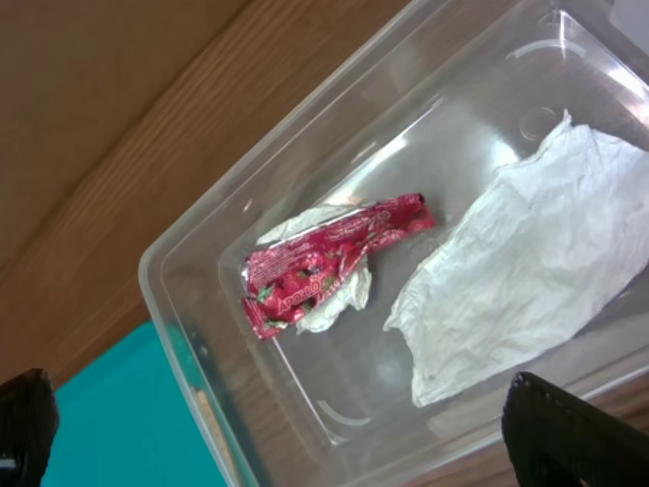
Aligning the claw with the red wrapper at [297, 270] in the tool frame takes 1.2 cm right and 8.7 cm down.
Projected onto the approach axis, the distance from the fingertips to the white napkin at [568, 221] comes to 17.0 cm.
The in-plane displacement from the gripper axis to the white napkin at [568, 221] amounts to 16.4 cm right and 3.7 cm down.
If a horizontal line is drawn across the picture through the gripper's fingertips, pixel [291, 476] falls below it.
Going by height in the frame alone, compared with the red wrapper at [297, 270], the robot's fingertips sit lower.
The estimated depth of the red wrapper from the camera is 31.5 cm.
